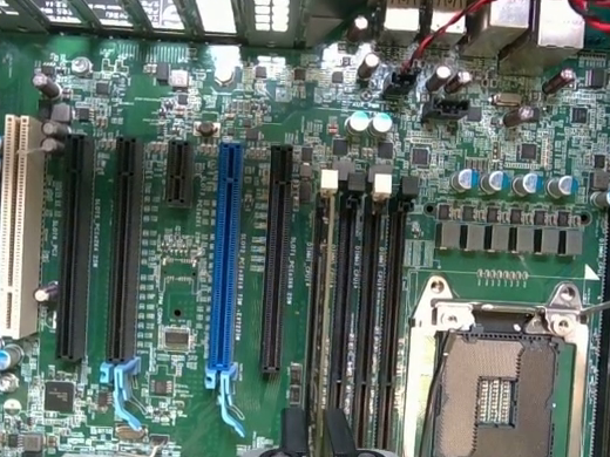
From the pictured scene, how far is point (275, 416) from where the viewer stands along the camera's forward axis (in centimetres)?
19.1

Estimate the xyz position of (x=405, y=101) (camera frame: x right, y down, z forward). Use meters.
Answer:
(0.042, -0.054, 0.200)

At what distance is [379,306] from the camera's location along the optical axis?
0.20m

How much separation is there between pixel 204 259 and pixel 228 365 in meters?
0.04

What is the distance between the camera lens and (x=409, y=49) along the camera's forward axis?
0.656 ft

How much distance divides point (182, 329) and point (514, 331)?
0.14 metres

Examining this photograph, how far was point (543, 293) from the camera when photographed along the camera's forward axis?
0.660 ft

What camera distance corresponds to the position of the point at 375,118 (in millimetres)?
190

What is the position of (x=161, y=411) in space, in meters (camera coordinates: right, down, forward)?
(-0.060, 0.077, 0.187)

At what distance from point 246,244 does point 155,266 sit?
3.9cm

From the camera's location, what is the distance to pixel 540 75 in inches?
8.02

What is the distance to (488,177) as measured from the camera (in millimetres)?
194

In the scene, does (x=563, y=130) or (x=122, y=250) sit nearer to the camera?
(x=122, y=250)

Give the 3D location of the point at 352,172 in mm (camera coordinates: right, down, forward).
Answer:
(19, -23, 194)

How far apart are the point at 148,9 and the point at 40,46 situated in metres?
0.05

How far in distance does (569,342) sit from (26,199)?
0.757 ft

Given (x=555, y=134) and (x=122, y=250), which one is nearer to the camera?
(x=122, y=250)

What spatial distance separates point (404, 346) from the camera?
0.20m

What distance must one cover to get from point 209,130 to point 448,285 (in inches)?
4.70

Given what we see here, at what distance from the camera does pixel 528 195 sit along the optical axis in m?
0.20
